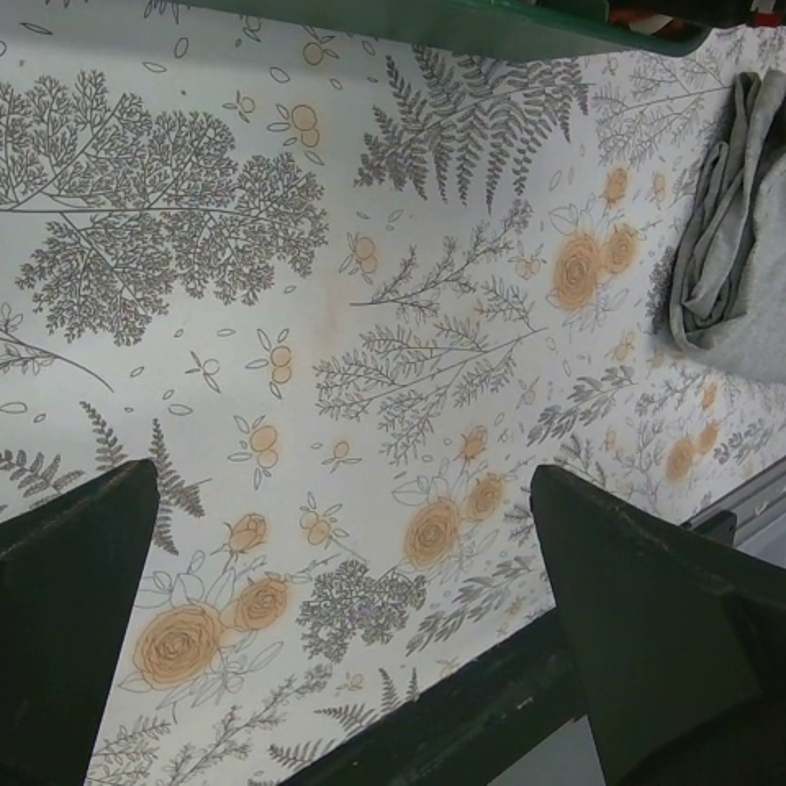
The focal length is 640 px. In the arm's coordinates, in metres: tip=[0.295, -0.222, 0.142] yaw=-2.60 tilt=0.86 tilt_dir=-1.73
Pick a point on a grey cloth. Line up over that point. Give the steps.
Grey cloth: pixel (772, 236)
Going straight down, the gripper lands at: (154, 378)
Gap right in the image ≈ 0.407 m
Gap up in the image ≈ 0.053 m
Image right, in the arm's axes = (cos(yaw), sin(yaw)) = (cos(-2.60), sin(-2.60)) = (-0.857, -0.516)
Image up, in the arm's axes = (-sin(yaw), cos(yaw)) = (0.516, -0.857)
Move = gap right * image right + gap up * image up = 0.407 * (-0.857, -0.516) + 0.053 * (0.516, -0.857) = (-0.321, -0.255) m
Goal = tip + move = (0.295, -0.222) + (-0.321, -0.255) = (-0.026, -0.477) m
Length of the move = sqrt((-0.321)^2 + (-0.255)^2) = 0.410 m
Lined up already (within 0.02 m)? 0.410 >= 0.02, so no
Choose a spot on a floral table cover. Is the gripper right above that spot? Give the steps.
Floral table cover: pixel (334, 274)
Going straight down, the gripper lands at: (154, 378)
Gap right in the image ≈ 0.081 m
Gap up in the image ≈ 0.036 m
Image right, in the arm's axes = (cos(yaw), sin(yaw)) = (cos(-2.60), sin(-2.60)) = (-0.857, -0.516)
Image up, in the arm's axes = (-sin(yaw), cos(yaw)) = (0.516, -0.857)
Move = gap right * image right + gap up * image up = 0.081 * (-0.857, -0.516) + 0.036 * (0.516, -0.857) = (-0.051, -0.073) m
Goal = tip + move = (0.295, -0.222) + (-0.051, -0.073) = (0.244, -0.295) m
Length of the move = sqrt((-0.051)^2 + (-0.073)^2) = 0.089 m
Lined up (within 0.02 m)? 0.089 >= 0.02, so no
